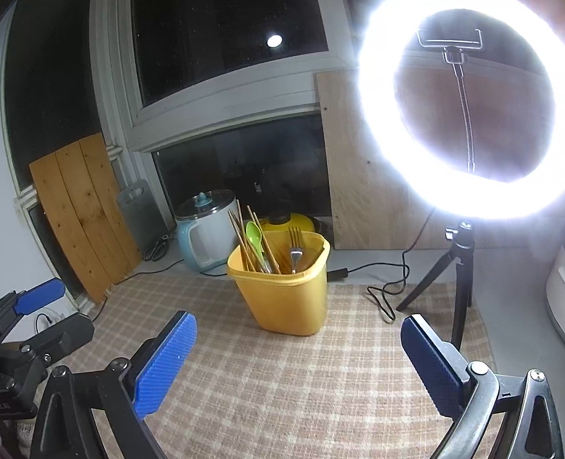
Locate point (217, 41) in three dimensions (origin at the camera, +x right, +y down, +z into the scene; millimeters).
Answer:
(-176, -489, 491)

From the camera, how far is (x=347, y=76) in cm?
42.4

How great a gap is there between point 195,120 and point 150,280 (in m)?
0.453

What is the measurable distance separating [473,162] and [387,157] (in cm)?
27.9

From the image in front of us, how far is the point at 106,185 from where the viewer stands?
1.997 feet

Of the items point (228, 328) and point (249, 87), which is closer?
point (228, 328)

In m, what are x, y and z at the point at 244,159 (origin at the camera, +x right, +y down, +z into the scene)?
(-0.110, -0.198, 0.681)

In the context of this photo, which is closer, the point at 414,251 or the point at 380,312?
the point at 380,312

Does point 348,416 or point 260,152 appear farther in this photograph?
point 260,152

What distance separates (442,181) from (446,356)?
22.9cm

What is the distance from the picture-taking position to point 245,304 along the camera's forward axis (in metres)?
0.474

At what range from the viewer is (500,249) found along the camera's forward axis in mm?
432

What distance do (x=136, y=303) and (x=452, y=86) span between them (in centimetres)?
88.0

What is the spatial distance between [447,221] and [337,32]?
0.486 metres

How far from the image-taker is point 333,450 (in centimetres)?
20.3

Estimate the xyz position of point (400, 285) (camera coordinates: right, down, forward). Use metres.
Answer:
(0.227, 0.108, 0.431)

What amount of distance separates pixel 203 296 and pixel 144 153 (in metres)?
0.543

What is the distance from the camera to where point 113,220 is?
632 millimetres

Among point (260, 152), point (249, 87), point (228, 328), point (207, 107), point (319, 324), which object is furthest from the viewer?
point (260, 152)

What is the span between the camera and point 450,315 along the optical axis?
1.095ft

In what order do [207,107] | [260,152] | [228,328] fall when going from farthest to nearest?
[260,152] > [207,107] > [228,328]

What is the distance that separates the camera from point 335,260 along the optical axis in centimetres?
54.9

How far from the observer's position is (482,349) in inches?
9.96
